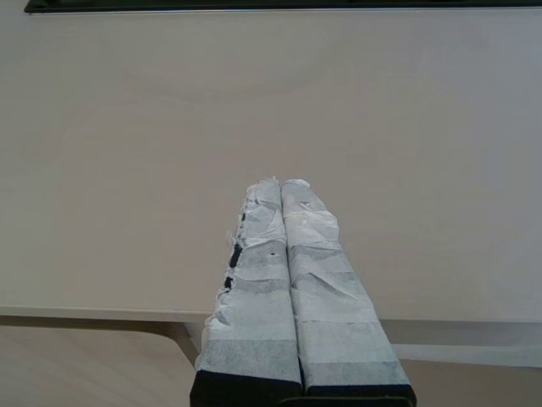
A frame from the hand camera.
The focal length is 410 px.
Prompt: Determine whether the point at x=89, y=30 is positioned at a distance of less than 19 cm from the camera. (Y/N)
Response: N

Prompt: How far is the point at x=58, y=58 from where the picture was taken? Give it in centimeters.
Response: Somewhere near 35.0 cm.

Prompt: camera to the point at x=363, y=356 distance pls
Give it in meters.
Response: Approximately 0.079 m.

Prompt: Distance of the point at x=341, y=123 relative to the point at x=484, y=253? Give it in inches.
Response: roughly 5.1 in

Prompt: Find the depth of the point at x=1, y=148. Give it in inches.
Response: 11.5 in from the camera.

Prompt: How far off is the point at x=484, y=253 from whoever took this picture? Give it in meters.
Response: Depth: 0.248 m.

